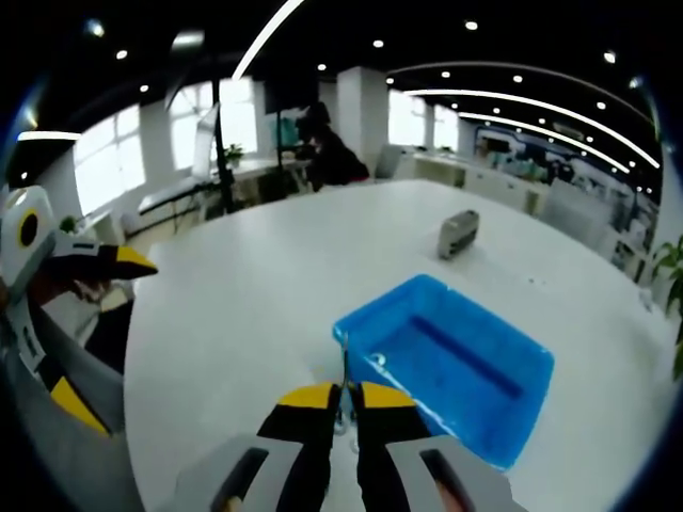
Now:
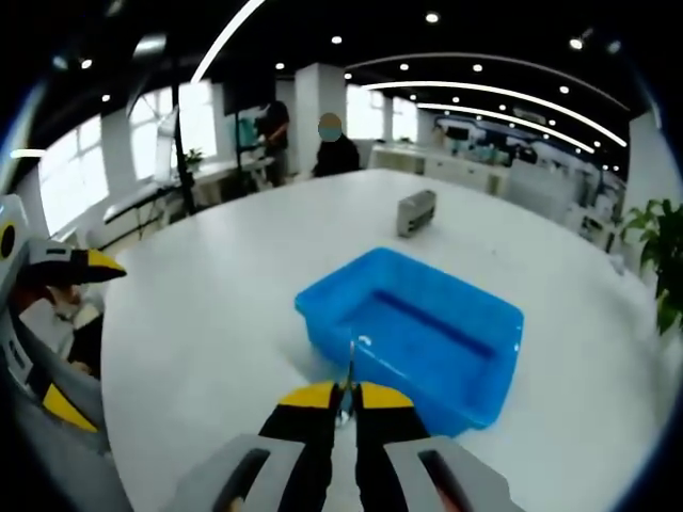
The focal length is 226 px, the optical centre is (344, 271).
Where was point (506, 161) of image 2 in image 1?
[545, 177]
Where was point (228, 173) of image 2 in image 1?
[269, 171]
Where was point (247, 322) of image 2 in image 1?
[279, 336]
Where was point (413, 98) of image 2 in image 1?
[454, 107]
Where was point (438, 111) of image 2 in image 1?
[478, 121]
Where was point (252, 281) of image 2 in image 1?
[287, 292]
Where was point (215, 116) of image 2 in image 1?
[256, 114]
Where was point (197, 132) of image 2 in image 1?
[238, 128]
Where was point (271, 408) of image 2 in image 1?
hidden
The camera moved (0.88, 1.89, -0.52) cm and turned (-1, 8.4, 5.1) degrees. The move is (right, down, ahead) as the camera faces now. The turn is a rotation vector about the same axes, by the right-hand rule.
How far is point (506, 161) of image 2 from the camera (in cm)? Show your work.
Same point in image 1: (545, 177)
Lens distortion: too large to triangulate
Depth ≈ 332.2 cm
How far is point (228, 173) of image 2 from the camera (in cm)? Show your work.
Same point in image 1: (269, 171)
Lens distortion: too large to triangulate
Depth ≈ 166.6 cm
